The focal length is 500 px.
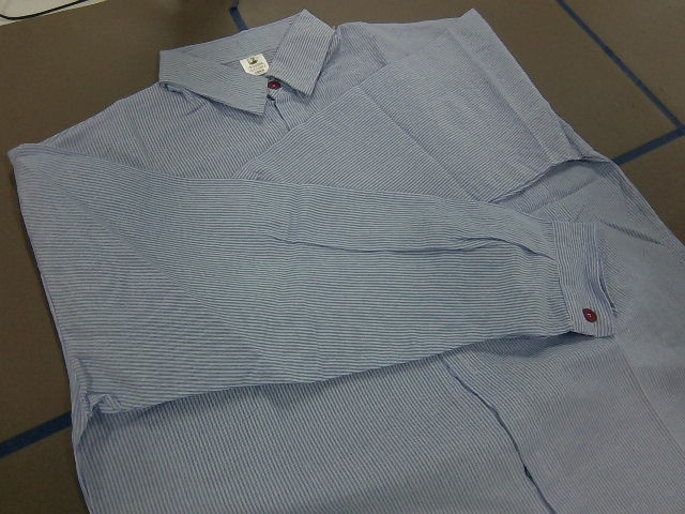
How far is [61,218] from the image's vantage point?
0.409m

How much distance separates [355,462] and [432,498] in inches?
2.36

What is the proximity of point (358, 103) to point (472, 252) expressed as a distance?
194 mm

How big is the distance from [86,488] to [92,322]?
0.116 meters

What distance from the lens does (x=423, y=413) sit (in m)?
0.376

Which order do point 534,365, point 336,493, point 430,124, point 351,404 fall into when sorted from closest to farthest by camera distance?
point 336,493 → point 351,404 → point 534,365 → point 430,124

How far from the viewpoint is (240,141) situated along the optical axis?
46.8 cm

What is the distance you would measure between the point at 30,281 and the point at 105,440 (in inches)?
5.50

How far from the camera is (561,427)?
0.387 metres

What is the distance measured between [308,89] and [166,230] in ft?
0.668

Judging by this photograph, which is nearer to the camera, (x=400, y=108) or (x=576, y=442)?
(x=576, y=442)

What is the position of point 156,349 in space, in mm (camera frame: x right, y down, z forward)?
(-139, 67, 372)

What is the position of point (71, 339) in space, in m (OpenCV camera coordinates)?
(-0.201, 0.059, 0.367)

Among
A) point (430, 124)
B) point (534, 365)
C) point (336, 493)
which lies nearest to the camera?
point (336, 493)

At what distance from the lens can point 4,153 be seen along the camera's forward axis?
431 millimetres

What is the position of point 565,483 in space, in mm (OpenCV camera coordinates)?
(166, 166, 369)

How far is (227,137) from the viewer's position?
468 mm

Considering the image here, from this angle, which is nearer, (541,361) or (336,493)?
(336,493)

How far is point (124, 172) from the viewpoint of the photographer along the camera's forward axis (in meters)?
0.436

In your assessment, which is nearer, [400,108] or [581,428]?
[581,428]

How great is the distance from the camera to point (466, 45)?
566 mm

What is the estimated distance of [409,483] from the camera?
354 mm

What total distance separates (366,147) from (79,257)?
0.888 ft
